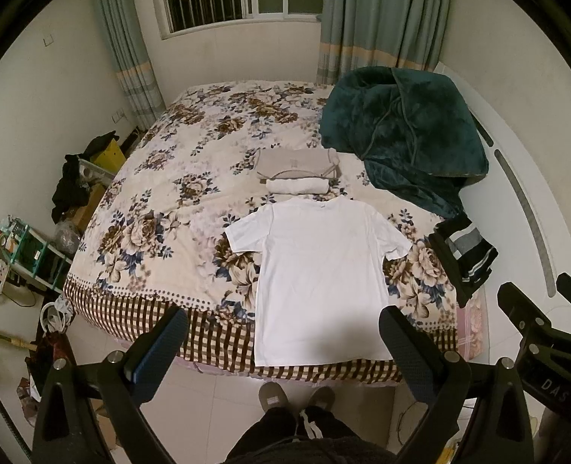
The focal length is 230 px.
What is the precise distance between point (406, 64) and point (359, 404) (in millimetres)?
2061

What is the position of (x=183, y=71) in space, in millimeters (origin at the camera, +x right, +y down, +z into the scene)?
(-839, -1343, 1443)

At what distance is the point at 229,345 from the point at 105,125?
2.163 m

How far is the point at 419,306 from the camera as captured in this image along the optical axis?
615 mm

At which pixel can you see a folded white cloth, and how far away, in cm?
[298, 186], 82.9 cm

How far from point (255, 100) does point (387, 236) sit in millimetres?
1063

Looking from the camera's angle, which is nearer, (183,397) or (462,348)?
(462,348)

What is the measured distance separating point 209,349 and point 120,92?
2.304 metres

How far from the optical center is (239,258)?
70.7 centimetres

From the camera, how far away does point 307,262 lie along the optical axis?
0.694 meters

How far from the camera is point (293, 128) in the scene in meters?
1.053

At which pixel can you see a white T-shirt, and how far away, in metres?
(319, 273), 0.674 metres

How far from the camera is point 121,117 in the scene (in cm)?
160.9

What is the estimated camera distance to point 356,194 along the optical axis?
85.3 cm

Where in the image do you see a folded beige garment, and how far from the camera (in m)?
(296, 164), 0.823 m

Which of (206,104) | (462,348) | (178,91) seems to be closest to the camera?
(462,348)

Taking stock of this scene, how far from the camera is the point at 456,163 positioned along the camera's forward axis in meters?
0.742

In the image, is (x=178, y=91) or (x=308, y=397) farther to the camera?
(x=178, y=91)

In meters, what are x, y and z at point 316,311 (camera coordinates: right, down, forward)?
(0.087, 0.220, 0.612)

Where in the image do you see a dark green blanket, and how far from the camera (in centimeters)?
[402, 130], 88.4 centimeters

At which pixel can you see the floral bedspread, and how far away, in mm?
[175, 217], 784 mm

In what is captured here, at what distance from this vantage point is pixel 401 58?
1099 mm
